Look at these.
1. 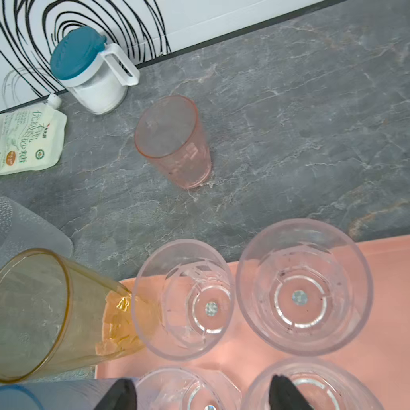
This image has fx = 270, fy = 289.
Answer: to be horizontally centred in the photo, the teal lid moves right.
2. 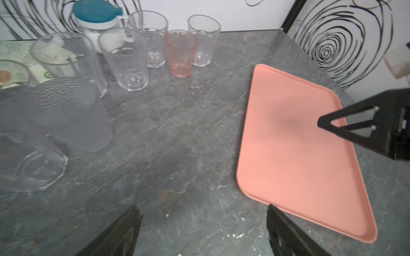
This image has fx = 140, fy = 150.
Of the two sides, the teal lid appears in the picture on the left.
